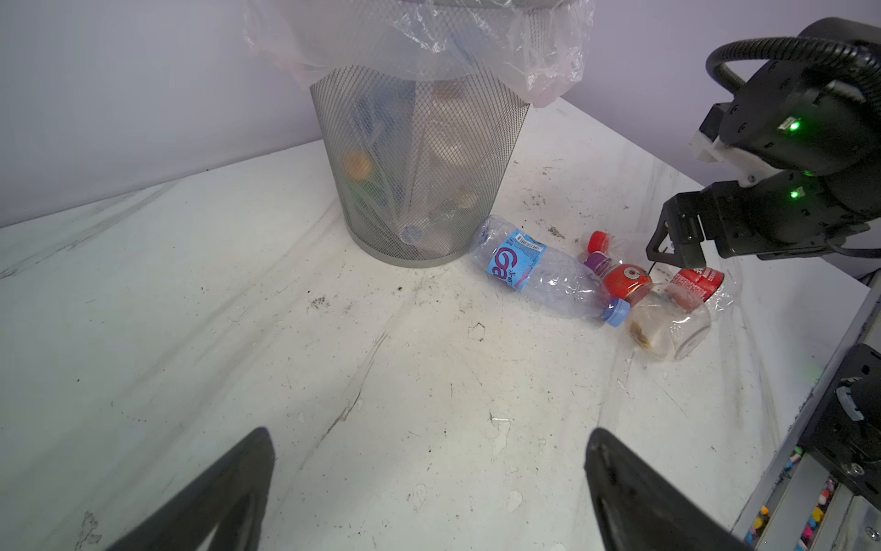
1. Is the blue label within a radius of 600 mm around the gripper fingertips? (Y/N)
Y.
